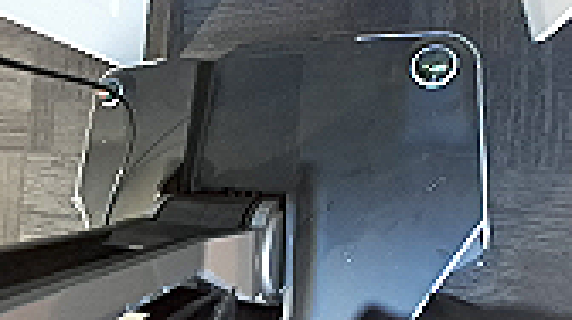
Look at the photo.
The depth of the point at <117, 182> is 51.6 cm.
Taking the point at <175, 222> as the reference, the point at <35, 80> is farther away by 65.1 cm.
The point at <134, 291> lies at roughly 18.4 cm from the camera.
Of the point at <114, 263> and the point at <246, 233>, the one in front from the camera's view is the point at <114, 263>.
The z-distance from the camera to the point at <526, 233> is 57.2 cm.
